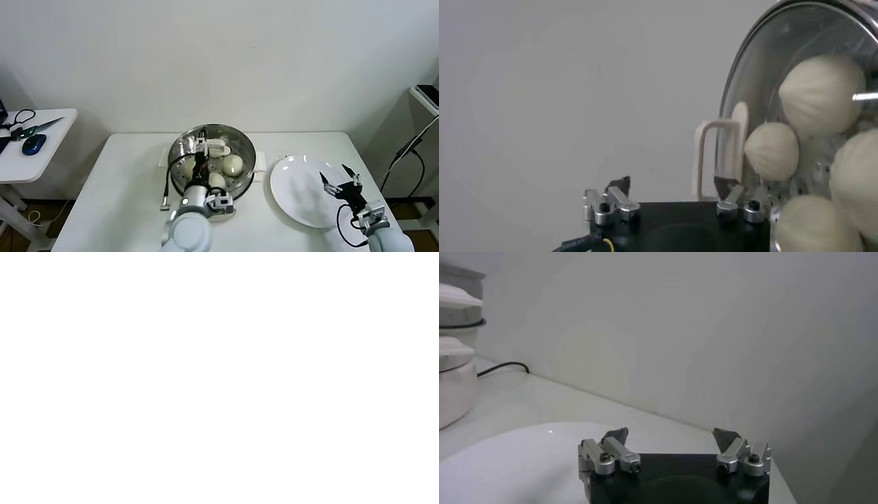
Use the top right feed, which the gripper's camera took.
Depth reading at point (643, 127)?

53.6 centimeters

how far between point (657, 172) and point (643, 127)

11.2 centimeters

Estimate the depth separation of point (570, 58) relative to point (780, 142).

25.9 centimeters

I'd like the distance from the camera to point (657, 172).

54.1 centimeters

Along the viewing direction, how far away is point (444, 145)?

53.2 centimeters

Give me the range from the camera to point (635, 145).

53.8 centimeters

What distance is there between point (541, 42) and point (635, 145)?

32.4 centimeters

